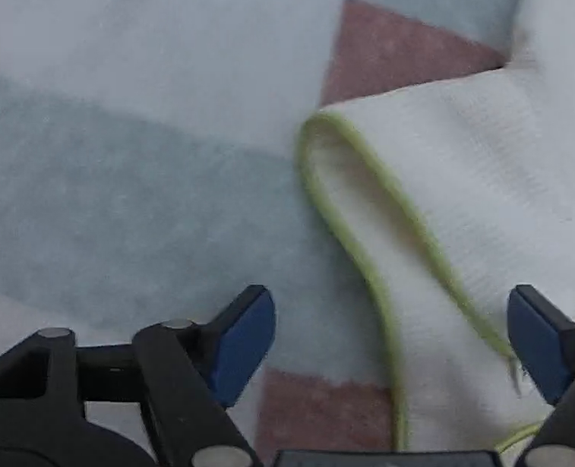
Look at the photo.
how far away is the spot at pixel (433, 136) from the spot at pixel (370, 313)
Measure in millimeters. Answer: Around 63 mm.
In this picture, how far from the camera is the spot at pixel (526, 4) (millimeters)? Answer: The spot at pixel (526, 4) sits about 227 mm away.
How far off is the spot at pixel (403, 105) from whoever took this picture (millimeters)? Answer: 188 mm or so.
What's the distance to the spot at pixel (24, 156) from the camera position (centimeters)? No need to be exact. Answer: Around 16 cm.
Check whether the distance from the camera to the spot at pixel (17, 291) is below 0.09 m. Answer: No.
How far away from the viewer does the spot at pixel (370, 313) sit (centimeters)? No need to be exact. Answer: The spot at pixel (370, 313) sits about 18 cm away.
